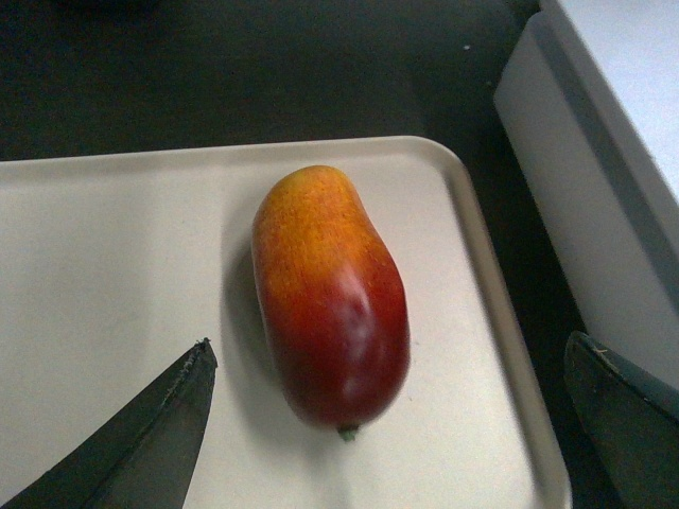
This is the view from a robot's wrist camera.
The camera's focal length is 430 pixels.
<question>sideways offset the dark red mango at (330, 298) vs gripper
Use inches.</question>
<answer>Left by 0.6 in</answer>
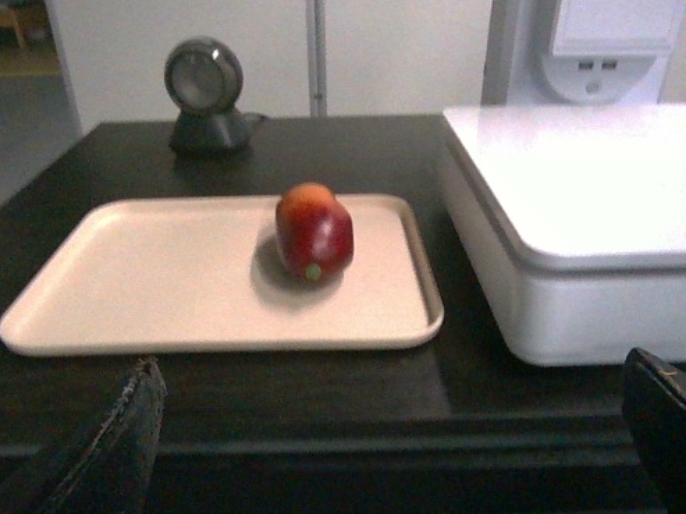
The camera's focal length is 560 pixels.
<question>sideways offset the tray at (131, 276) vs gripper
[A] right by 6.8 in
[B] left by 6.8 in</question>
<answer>[B]</answer>
